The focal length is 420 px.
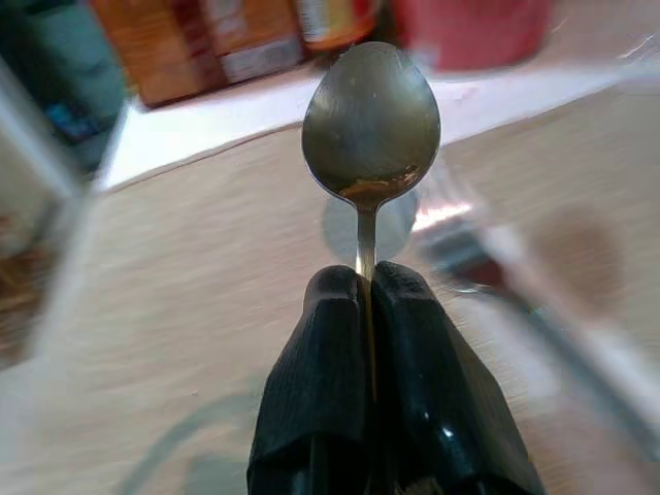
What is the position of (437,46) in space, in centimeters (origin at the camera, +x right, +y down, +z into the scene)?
(7.0, -13.5, 27.9)

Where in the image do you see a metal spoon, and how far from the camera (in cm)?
(368, 123), 12.5 cm

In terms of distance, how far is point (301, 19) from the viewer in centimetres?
32.8

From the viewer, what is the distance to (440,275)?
0.16 metres

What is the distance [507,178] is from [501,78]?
11.0 centimetres

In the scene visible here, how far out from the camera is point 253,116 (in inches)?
12.56

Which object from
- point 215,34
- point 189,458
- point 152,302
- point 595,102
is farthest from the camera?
point 215,34

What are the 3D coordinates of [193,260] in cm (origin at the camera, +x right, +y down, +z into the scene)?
(-6.9, 0.6, 20.8)

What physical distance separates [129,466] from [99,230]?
155 millimetres

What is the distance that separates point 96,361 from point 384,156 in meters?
0.15

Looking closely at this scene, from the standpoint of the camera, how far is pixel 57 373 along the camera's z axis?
176 millimetres

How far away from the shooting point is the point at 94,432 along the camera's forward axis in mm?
152

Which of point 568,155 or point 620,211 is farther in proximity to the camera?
point 568,155

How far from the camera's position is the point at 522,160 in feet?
0.68

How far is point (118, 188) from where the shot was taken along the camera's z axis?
0.28m

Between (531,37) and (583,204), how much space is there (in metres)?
0.15

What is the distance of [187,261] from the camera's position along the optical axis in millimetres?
208

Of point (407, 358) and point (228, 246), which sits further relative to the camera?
point (228, 246)
